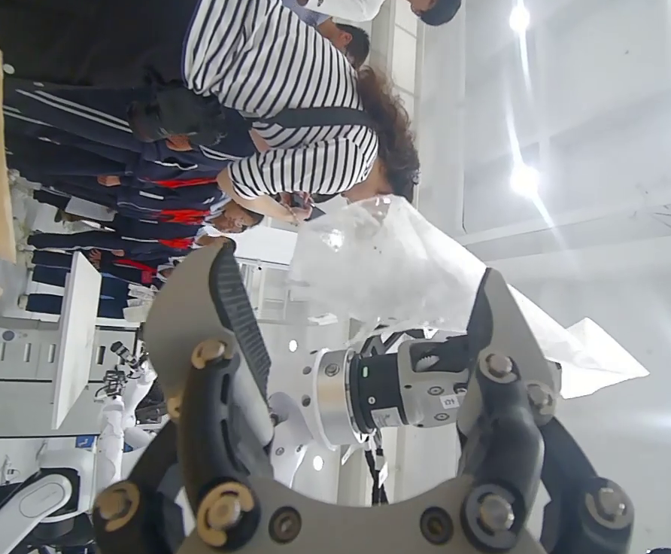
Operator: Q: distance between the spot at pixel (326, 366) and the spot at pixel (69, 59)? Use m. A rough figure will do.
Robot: Approx. 0.67 meters
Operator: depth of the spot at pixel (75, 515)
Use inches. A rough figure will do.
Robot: Approx. 58 inches
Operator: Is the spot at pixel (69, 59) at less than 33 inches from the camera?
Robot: Yep
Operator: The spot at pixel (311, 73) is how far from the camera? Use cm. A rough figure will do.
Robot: Approx. 68 centimeters
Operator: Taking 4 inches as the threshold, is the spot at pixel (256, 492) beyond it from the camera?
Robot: Nope
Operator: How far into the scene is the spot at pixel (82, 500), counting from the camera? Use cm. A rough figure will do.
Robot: Approx. 146 centimeters
